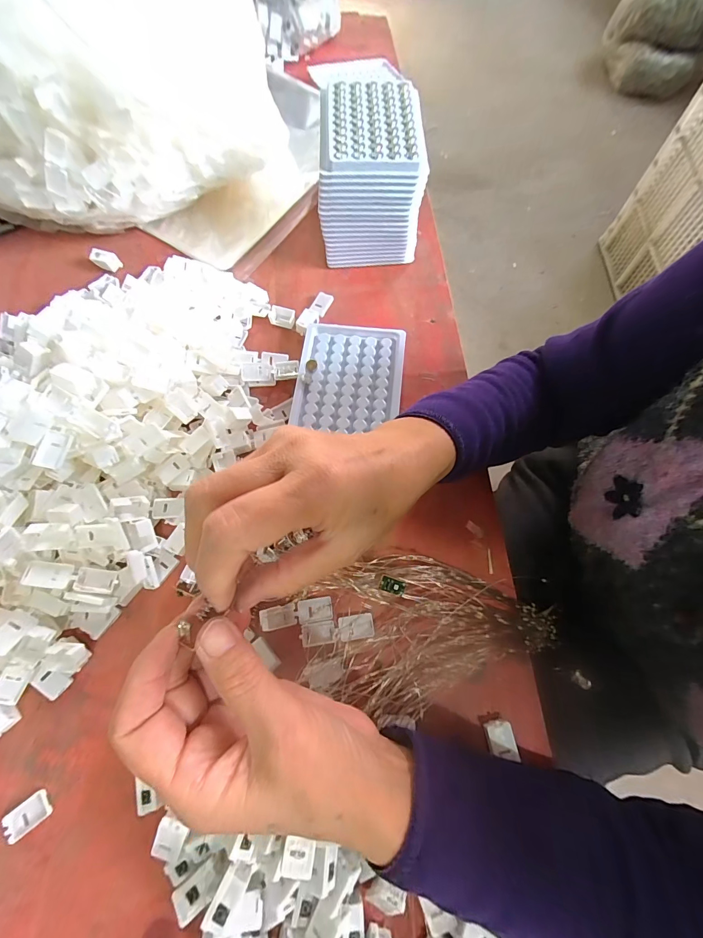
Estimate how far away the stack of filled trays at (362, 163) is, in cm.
38.1
